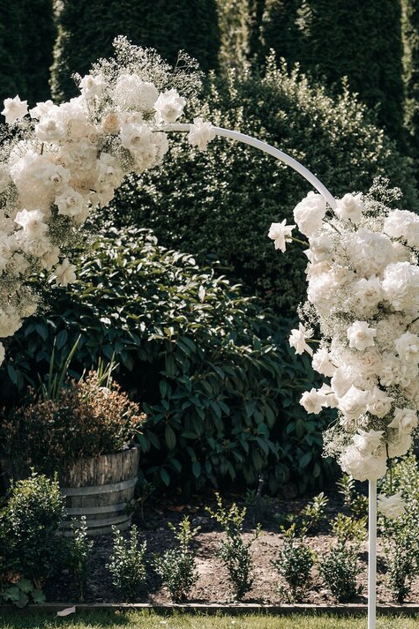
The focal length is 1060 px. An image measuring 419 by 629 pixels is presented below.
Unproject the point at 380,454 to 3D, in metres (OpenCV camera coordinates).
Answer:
(0.66, 0.54, 4.16)

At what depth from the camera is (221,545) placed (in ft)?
17.5

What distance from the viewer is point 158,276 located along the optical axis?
7395 millimetres

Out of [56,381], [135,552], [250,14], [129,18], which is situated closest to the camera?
[135,552]

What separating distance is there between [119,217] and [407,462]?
125 inches

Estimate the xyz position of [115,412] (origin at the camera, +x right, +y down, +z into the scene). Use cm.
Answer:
(-52, 54, 583)

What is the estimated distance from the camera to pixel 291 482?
7.10 m

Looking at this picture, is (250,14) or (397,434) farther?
(250,14)

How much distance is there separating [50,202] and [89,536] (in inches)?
93.8

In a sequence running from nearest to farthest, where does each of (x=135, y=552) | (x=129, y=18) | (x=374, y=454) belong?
1. (x=374, y=454)
2. (x=135, y=552)
3. (x=129, y=18)

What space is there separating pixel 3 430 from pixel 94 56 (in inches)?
200

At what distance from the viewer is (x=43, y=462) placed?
5.67 meters

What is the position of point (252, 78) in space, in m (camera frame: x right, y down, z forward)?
(0.36, -1.96, 8.78)

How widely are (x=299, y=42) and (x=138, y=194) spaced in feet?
8.45

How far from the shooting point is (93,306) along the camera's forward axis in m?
6.89

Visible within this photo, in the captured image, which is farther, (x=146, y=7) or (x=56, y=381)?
(x=146, y=7)

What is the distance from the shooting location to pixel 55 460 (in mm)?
5679

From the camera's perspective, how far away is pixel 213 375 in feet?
22.2

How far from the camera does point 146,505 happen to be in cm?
667

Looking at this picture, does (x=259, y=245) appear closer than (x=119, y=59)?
No

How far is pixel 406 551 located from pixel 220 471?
5.32 ft

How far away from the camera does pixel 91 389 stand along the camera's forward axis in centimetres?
597

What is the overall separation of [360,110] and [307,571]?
4.56 m
